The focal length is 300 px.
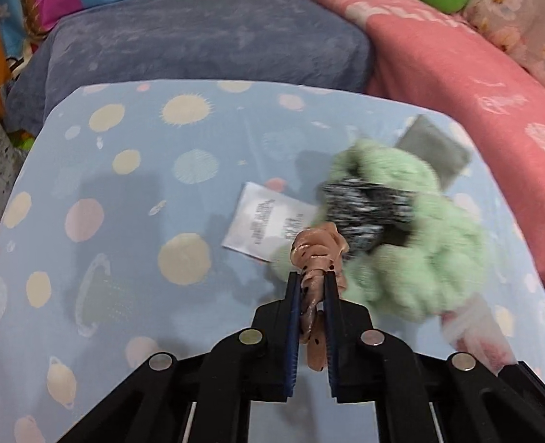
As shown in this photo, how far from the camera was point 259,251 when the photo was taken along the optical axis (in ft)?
0.84

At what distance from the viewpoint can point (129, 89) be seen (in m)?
0.36

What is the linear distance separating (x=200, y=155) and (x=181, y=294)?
152mm

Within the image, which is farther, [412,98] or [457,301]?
[412,98]

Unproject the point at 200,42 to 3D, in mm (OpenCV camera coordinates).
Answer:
(-138, -311, 445)

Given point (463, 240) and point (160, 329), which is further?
point (160, 329)

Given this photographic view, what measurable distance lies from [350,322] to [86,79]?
496mm

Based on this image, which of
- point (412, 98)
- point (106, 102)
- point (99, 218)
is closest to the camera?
point (99, 218)

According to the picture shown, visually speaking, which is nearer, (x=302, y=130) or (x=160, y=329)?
(x=160, y=329)

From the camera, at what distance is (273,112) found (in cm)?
35.8

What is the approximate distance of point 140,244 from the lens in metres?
0.25

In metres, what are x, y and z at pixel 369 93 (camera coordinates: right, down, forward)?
(0.254, -0.343, 0.705)

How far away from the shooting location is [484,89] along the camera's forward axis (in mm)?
440

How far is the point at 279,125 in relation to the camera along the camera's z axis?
34.7cm

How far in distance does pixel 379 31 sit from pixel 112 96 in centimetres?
58.3

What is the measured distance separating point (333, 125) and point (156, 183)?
229 mm

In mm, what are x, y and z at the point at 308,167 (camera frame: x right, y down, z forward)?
(39, -59, 318)

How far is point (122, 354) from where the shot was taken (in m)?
0.20

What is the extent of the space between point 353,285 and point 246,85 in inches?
12.50

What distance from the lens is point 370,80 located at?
2.219 feet

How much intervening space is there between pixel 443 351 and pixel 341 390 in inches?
9.02

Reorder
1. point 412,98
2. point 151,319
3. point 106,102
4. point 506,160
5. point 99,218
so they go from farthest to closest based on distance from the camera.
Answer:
1. point 412,98
2. point 506,160
3. point 106,102
4. point 99,218
5. point 151,319

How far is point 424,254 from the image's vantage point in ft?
0.56
